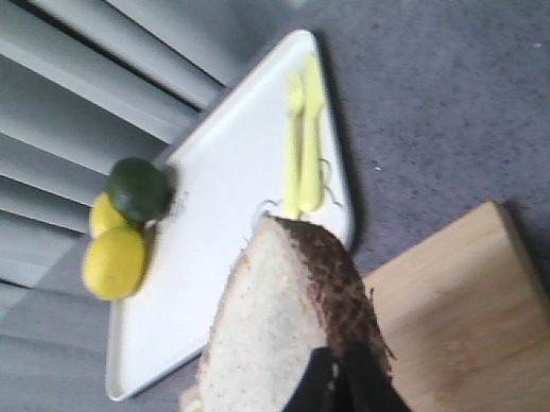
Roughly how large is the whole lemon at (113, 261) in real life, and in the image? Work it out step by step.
True span: about 8.1 cm
Endpoints: (113, 228), (113, 299)
Span in the image = 299 - 228 = 71 px
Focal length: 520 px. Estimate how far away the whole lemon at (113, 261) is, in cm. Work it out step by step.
Depth = focal length * true span / span in the image = 520 * 8.1 / 71 = 59.3 cm
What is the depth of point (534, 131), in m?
0.308
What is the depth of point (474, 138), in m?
0.338
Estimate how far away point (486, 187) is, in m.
0.319
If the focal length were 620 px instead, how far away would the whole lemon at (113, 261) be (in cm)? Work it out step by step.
Depth = focal length * true span / span in the image = 620 * 8.1 / 71 = 70.7 cm
